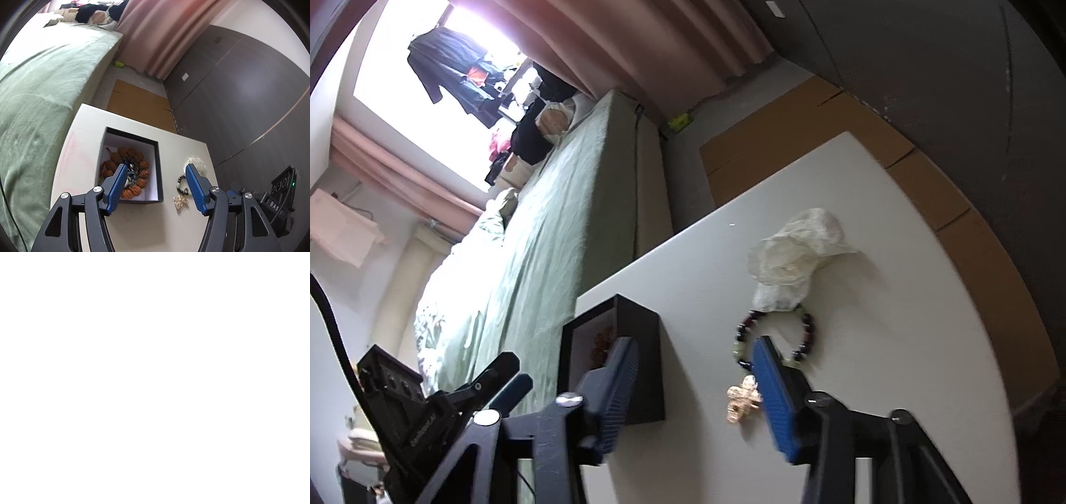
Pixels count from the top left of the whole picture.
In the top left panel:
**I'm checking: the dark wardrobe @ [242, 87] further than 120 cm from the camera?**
no

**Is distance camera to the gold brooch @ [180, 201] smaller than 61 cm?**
yes

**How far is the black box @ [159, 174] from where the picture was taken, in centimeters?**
19.9 cm from the camera.

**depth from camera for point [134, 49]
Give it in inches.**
Roughly 46.5 in.

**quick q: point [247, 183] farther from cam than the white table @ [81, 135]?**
yes

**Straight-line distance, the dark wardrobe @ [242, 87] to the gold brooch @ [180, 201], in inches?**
My estimate is 32.2 in.

